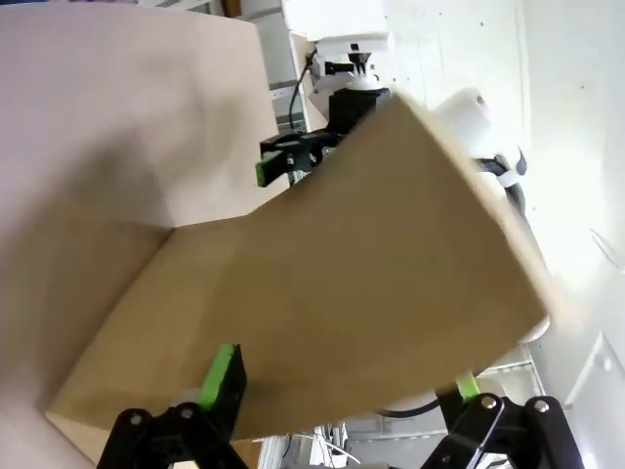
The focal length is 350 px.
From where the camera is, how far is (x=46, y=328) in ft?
0.592

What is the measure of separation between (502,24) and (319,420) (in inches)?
129.79

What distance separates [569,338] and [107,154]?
326.2 cm

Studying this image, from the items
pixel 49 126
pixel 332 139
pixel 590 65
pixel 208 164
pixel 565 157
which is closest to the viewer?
pixel 49 126

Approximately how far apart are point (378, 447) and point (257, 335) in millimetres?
3322

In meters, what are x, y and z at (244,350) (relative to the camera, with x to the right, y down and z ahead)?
(-0.033, 0.053, 0.162)

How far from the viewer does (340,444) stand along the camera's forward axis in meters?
1.162

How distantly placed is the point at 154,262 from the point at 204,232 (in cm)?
5.4

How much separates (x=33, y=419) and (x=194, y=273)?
0.161 m

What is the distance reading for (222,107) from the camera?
0.472 meters

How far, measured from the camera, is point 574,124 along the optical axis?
1.933 metres

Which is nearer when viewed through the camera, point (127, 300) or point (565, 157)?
point (127, 300)

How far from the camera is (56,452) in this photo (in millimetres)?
160

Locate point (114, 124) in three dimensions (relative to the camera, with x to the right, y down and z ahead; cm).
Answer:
(-16.9, -9.9, 25.9)

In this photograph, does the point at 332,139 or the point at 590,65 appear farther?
the point at 590,65

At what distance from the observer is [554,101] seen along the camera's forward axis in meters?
2.159

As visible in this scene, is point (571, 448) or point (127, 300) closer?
point (571, 448)

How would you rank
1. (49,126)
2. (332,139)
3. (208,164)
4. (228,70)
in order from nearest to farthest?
(49,126)
(332,139)
(208,164)
(228,70)

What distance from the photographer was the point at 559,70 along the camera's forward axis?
1948 mm

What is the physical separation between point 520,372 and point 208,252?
3.907 metres

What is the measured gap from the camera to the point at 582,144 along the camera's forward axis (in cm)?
188.2

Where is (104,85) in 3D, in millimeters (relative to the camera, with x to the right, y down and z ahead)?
(-175, -130, 243)

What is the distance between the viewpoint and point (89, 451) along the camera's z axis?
0.177 metres
